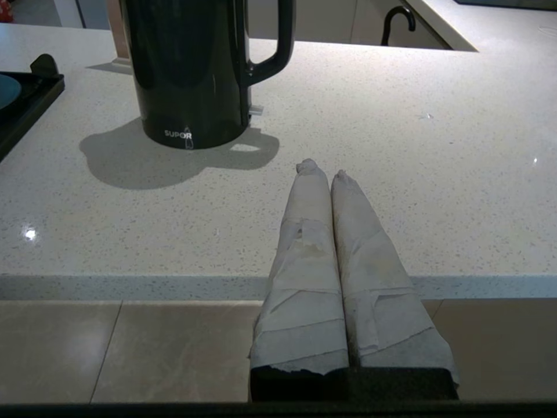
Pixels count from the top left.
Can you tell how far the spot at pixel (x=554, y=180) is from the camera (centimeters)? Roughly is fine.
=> 43cm.
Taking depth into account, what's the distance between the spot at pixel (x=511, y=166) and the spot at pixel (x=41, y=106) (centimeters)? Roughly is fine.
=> 59cm.
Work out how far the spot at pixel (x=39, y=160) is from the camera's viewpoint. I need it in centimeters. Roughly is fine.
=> 41cm.
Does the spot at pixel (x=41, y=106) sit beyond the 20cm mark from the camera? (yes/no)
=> Yes.
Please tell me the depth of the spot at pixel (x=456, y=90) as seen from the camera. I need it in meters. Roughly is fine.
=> 0.59m.
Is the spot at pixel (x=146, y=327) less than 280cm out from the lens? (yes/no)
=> Yes.
